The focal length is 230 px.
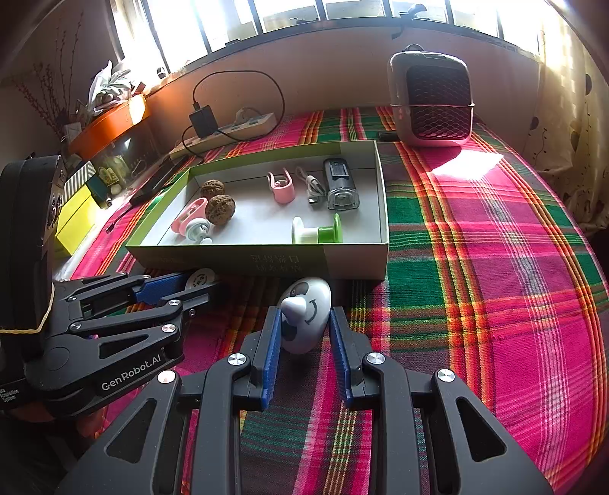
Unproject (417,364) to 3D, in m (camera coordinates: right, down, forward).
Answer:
(0.063, 0.060, 0.108)

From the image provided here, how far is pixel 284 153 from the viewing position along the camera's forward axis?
243 mm

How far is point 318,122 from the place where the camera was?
39.6 cm

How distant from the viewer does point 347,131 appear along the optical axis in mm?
335

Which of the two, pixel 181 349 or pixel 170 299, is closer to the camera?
pixel 181 349

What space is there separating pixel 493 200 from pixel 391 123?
24.3 cm

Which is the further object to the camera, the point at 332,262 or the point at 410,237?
the point at 410,237

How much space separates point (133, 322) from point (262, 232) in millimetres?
134

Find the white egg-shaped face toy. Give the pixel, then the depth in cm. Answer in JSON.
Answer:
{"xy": [305, 314], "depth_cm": 11.7}

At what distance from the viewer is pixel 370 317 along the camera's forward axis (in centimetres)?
13.4

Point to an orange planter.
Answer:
(109, 126)

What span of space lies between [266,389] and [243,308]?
0.094 metres

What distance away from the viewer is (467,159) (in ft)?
0.748

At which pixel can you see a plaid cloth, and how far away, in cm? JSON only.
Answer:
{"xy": [476, 267], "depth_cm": 13.5}

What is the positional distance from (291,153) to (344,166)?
6.8 cm

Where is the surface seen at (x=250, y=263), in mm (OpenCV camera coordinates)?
(-36, 5, 159)

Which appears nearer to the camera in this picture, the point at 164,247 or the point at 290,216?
the point at 164,247

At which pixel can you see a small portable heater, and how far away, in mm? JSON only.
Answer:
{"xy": [432, 100], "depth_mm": 201}

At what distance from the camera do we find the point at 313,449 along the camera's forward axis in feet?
0.295

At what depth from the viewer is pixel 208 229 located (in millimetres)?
214

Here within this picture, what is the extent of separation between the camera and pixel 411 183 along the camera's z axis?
211 millimetres
